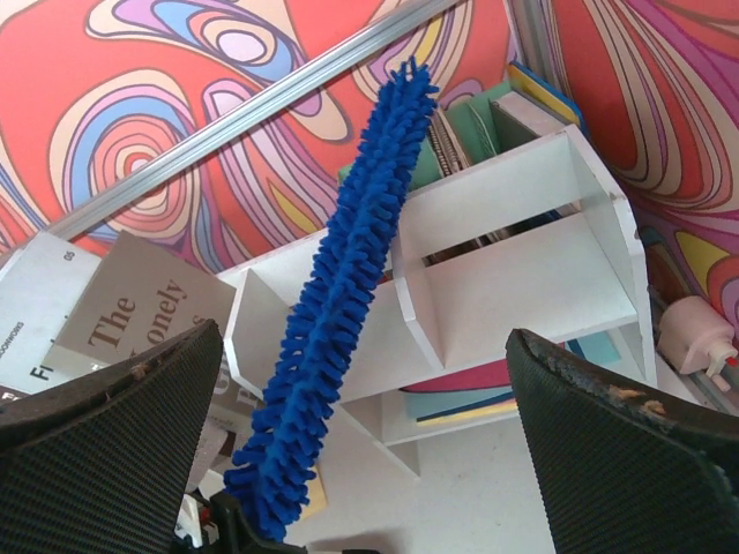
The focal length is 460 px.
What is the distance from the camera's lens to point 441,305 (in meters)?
0.511

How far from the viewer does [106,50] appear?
622 millimetres

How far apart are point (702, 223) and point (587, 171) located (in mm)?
197

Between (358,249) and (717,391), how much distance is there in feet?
1.669

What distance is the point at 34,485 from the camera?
0.222 feet

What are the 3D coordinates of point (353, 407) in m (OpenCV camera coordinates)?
(-0.017, 0.149, 0.538)

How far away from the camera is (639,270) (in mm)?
362

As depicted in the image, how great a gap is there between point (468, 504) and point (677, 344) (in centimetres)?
34.0

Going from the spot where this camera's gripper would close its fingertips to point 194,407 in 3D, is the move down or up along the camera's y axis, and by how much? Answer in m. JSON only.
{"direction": "down", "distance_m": 0.018}

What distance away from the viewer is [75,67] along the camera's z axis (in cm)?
62.9

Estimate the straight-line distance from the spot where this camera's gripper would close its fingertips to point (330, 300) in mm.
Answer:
212

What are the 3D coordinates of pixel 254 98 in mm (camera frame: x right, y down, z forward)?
(-162, -261, 647)

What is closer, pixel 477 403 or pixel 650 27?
pixel 650 27

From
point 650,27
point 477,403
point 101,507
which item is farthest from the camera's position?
point 477,403

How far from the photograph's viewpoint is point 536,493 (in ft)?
1.890

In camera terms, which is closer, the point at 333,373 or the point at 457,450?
the point at 333,373

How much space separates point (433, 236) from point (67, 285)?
392mm

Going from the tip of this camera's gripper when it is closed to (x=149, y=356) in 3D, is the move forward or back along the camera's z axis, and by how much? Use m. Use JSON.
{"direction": "back", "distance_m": 0.038}

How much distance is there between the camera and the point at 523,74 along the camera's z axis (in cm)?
64.7

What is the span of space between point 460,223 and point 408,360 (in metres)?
0.159

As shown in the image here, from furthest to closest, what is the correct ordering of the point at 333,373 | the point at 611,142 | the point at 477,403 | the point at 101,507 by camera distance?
the point at 611,142, the point at 477,403, the point at 333,373, the point at 101,507

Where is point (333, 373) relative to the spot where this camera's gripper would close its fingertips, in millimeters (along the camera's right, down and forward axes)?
(-25, 52, 196)

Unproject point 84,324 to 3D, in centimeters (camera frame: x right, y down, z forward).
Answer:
(-25.9, 3.9, 41.5)

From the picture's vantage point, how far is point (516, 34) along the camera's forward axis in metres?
0.663

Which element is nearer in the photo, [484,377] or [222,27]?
[484,377]

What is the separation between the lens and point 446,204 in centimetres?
47.8

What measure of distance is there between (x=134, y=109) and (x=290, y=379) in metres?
0.555
